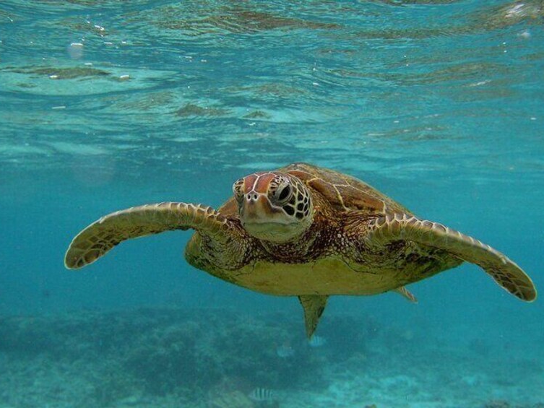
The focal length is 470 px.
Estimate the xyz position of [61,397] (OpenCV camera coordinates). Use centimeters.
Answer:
(-636, 584, 1427)

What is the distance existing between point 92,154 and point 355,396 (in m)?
17.6

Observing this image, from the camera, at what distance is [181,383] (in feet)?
48.3

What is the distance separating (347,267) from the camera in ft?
15.5

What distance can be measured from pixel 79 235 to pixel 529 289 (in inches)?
168

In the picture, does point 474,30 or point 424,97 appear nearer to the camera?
point 474,30

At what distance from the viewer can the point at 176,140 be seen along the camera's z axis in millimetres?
21588

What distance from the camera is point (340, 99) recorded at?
1537 cm

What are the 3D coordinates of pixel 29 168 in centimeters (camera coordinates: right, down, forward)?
(-1540, -225, 3002)

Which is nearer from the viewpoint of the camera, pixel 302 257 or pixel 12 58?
pixel 302 257

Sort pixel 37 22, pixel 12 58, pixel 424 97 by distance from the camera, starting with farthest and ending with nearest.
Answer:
pixel 424 97 → pixel 12 58 → pixel 37 22

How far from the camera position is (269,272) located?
4961 mm

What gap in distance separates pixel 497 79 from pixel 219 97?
327 inches

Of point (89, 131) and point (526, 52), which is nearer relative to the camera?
point (526, 52)

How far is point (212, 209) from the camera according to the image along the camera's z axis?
13.9ft

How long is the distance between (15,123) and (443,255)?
61.7 feet

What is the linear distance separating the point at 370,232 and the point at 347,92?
11.3m

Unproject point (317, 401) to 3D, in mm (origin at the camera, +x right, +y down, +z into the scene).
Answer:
(1500, 6497, 15567)

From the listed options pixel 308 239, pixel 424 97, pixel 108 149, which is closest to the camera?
pixel 308 239

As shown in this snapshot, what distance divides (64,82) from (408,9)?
9895 mm

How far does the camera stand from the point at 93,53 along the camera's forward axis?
1181 centimetres

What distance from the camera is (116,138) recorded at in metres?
21.1

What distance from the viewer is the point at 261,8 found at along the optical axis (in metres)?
9.54
